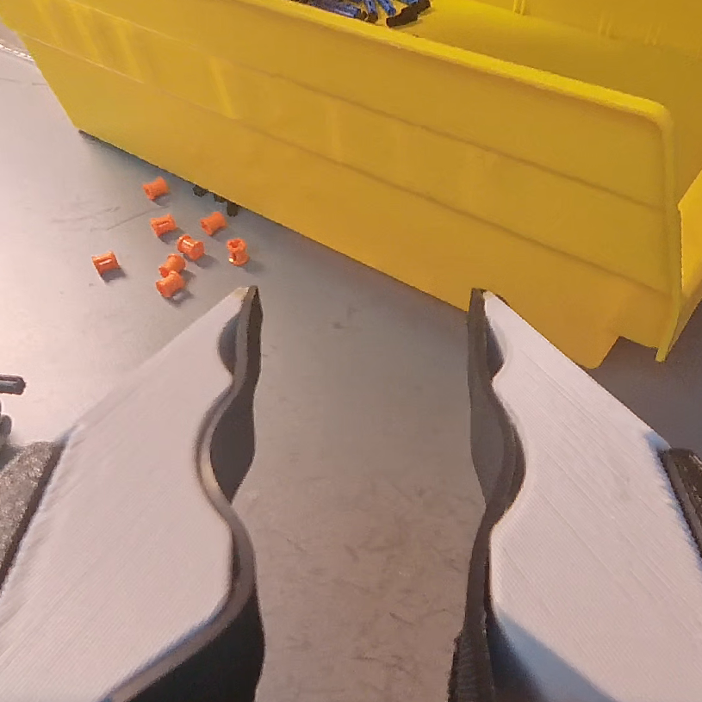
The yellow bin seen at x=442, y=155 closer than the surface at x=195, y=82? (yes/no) yes
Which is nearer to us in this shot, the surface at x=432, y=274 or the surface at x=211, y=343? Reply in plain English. The surface at x=211, y=343, I think.
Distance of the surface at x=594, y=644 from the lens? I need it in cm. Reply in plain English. That's 6.7 cm.
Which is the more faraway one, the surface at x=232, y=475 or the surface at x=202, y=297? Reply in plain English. The surface at x=202, y=297 sits farther back.
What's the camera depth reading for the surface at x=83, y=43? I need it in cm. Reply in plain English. Roughly 26.3 cm from the viewpoint.
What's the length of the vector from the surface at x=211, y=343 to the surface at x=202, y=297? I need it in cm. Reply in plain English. Around 15.0 cm.
